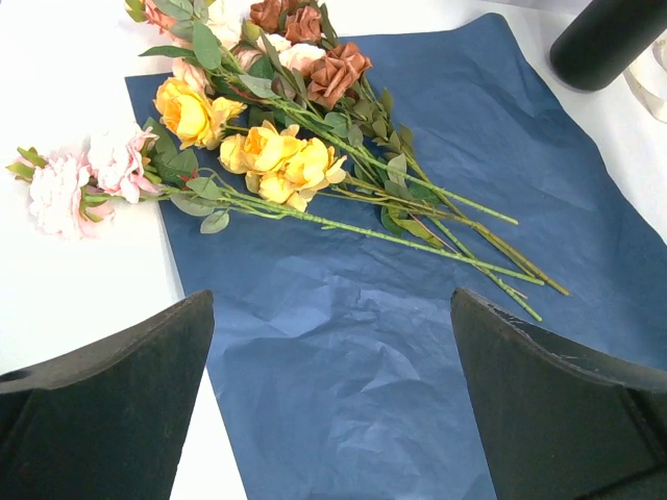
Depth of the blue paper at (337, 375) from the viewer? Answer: 0.365 m
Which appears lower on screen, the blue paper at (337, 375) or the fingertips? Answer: the blue paper at (337, 375)
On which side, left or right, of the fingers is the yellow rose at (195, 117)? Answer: left
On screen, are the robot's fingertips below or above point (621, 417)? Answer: above
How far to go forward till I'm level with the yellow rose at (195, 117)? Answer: 0.230 m
